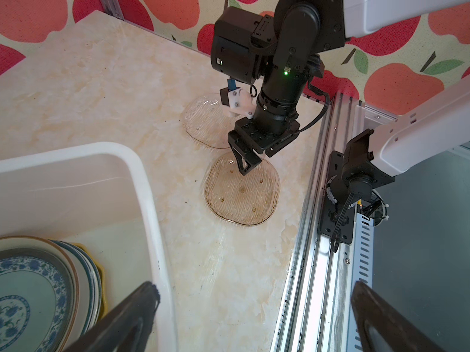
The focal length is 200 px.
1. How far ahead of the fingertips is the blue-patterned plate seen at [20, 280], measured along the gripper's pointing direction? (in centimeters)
The fingertips would draw level with the blue-patterned plate seen at [20, 280] after a forward move of 11.5 centimeters.
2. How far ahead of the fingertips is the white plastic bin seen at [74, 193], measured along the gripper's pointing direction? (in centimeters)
The fingertips would draw level with the white plastic bin seen at [74, 193] after a forward move of 15.4 centimeters.
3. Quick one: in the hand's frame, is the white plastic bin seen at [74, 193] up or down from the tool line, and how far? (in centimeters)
For the arm to point straight at the white plastic bin seen at [74, 193], its up/down shift in the gripper's own frame is 4.2 centimeters down.
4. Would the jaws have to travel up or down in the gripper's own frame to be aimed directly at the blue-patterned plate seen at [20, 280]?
In the end effector's frame, the vertical direction toward the blue-patterned plate seen at [20, 280] is down.
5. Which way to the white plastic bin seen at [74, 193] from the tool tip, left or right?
For alignment with the white plastic bin seen at [74, 193], the direction of travel is left.
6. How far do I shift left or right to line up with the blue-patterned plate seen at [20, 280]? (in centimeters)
The TCP must translate sideways to align with the blue-patterned plate seen at [20, 280], by 29.4 centimeters to the left.
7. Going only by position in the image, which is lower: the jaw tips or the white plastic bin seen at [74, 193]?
In the image, the jaw tips appear lower than the white plastic bin seen at [74, 193].
